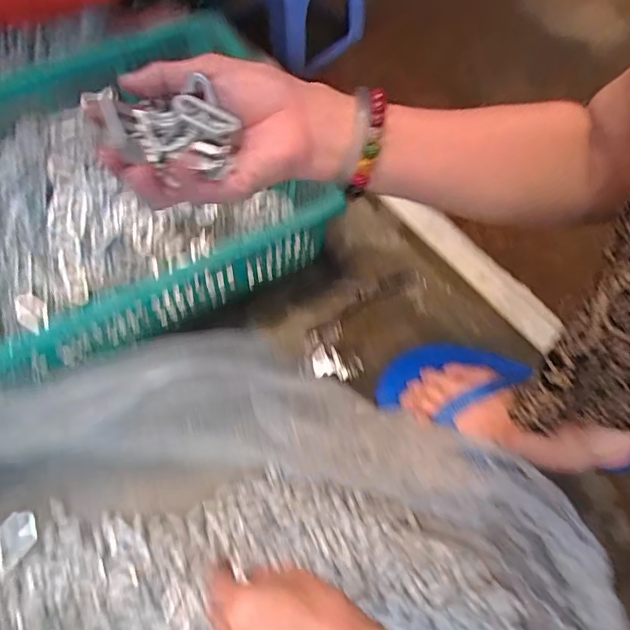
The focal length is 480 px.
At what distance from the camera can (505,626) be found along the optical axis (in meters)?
0.401

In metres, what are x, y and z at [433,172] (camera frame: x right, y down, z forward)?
(0.077, -0.093, 0.314)

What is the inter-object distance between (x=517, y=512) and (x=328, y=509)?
158 mm

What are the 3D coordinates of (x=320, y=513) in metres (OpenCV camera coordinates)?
(0.005, 0.178, 0.434)

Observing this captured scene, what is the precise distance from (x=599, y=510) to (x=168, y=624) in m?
0.395

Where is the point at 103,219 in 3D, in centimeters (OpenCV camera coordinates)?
(-21.9, -9.9, 49.2)

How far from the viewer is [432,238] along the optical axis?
0.612 meters

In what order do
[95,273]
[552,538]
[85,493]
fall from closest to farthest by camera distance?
[552,538] → [85,493] → [95,273]

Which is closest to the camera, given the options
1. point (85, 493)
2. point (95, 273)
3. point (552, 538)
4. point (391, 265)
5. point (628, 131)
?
point (628, 131)

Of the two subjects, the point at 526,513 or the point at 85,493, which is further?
the point at 85,493

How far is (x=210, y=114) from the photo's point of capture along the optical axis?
0.282 meters

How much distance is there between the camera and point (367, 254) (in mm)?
593

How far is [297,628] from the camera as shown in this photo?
283mm

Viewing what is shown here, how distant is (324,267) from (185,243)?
0.536 ft

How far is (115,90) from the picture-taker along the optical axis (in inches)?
23.41

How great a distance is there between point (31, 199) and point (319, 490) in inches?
16.83

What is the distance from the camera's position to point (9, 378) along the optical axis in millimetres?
395

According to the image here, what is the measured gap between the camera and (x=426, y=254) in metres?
0.598

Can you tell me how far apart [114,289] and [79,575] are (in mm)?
273

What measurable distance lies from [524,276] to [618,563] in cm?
38.9

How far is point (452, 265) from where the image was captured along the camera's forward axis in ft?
1.960

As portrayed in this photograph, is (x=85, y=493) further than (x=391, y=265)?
No
